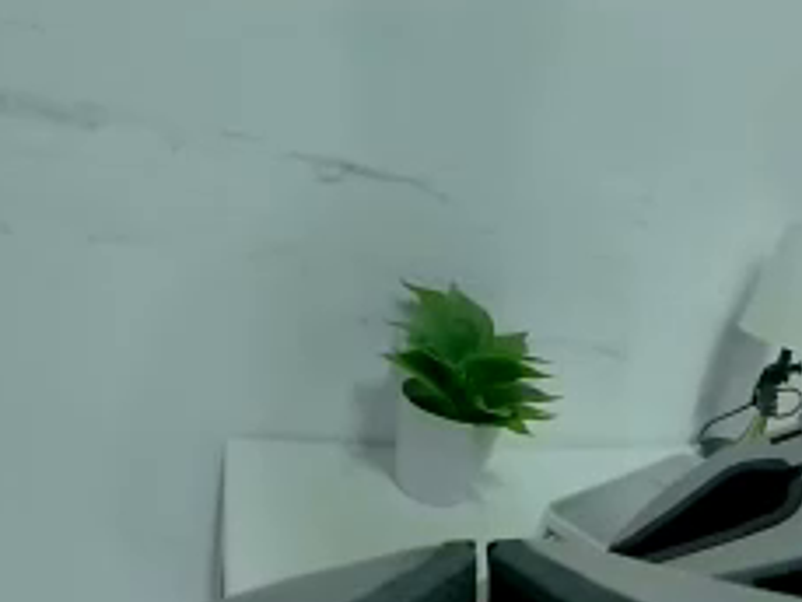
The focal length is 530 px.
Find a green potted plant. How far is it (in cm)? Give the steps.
Location: (478, 379)
Edges: (462, 291), (477, 476)
Size in the image = sqrt((477 - 462)**2 + (476 - 291)**2) = 186 px
Physical size ~ 17.9 cm
Distance = focal length * physical size / size in the image = 530 * 17.9 / 186 = 51.0 cm
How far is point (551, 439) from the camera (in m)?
0.689
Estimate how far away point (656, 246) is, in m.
0.686
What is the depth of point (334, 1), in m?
0.457
